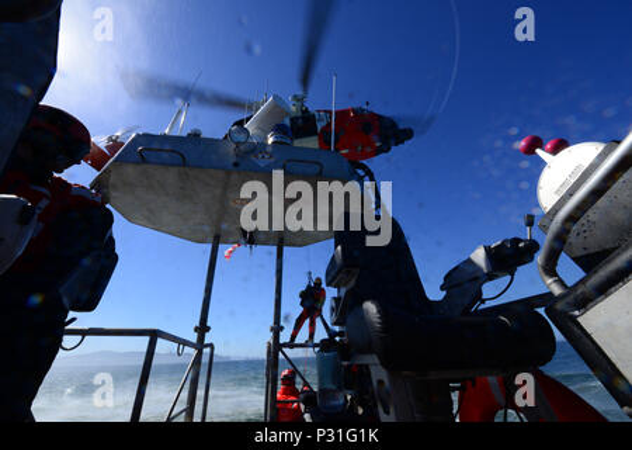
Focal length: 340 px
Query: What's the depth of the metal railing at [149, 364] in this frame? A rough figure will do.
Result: The metal railing at [149, 364] sits about 2.3 m away.
